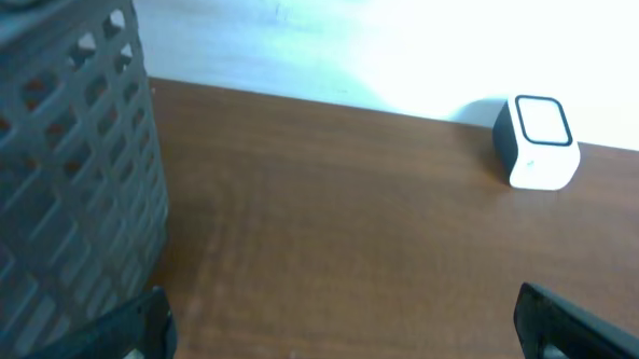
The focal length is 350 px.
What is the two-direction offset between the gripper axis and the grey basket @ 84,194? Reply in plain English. It's 15.4 centimeters left and 2.5 centimeters down.
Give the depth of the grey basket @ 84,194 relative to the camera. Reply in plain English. Its depth is about 20.5 centimeters.
